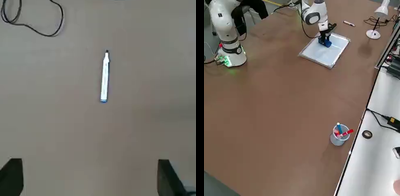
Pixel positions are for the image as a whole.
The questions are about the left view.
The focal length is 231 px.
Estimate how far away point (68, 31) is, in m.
0.602
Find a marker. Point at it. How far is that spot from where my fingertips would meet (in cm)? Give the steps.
Where the fingertips would meet: pixel (91, 162), depth ≈ 15.6 cm
Marker: pixel (104, 77), depth ≈ 60.5 cm
Forward = object depth − fingertip depth = 60.5 − 15.6 = 44.9 cm
Right of the fingertips ≈ 1.1 cm
Down from the fingertips ≈ -8.0 cm
Total distance = √(forward² + right² + down²) = √(44.9² + 1.1² + (-8.0)²) = 45.6 cm
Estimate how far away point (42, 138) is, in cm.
63.7
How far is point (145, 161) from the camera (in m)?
0.633
